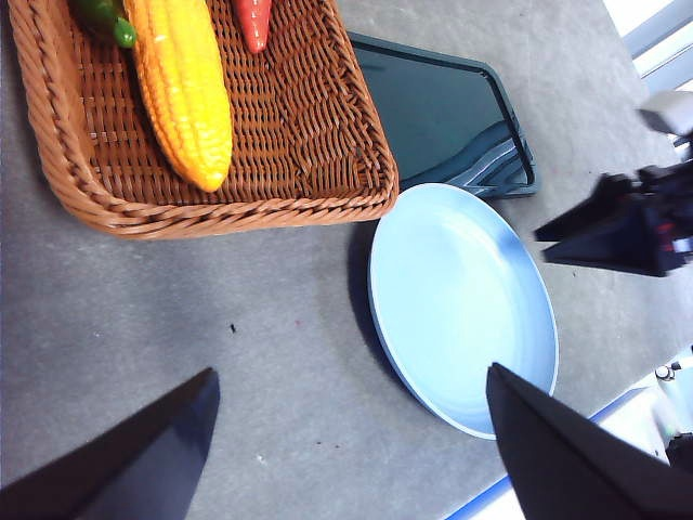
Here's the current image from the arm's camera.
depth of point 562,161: 0.619m
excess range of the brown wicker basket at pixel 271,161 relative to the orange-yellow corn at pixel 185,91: 0.076m
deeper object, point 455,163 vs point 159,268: point 455,163
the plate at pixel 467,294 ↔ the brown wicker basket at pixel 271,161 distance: 0.198m
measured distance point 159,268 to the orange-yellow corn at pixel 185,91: 0.097m
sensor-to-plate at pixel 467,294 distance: 0.418m
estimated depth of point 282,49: 0.362m
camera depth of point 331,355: 0.321m
